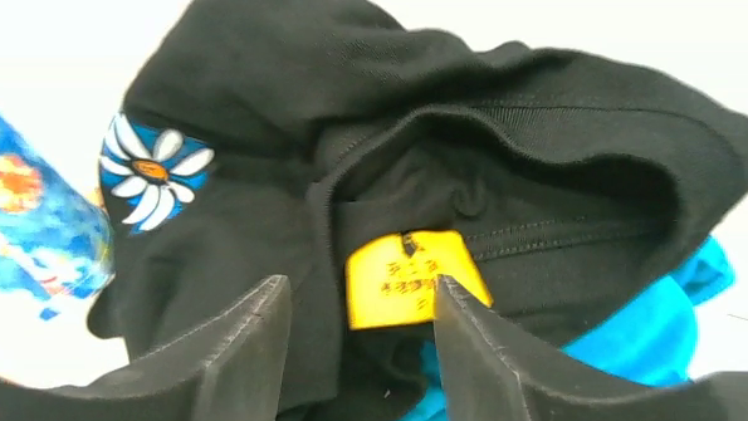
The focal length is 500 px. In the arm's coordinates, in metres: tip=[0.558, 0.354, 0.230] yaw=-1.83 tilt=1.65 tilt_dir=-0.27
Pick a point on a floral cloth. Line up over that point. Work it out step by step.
Floral cloth: pixel (37, 240)
Spot straight below the gripper: (376, 356)
Gap right in the image ≈ -0.150 m
Gap up in the image ≈ 0.055 m
Image right, in the arm's axes = (cos(yaw), sin(yaw)) = (cos(-1.83), sin(-1.83)) = (-0.256, -0.967)
Image up, in the arm's axes = (-sin(yaw), cos(yaw)) = (0.967, -0.256)
Move = gap right × image right + gap up × image up = -0.150 × (-0.256, -0.967) + 0.055 × (0.967, -0.256) = (0.092, 0.131) m
Target = tip + move = (0.558, 0.354) + (0.092, 0.131) = (0.650, 0.485) m
Distance to move = √(0.092² + 0.131²) = 0.160 m
Already lined up (within 0.02 m)? 0.160 ≥ 0.02, so no
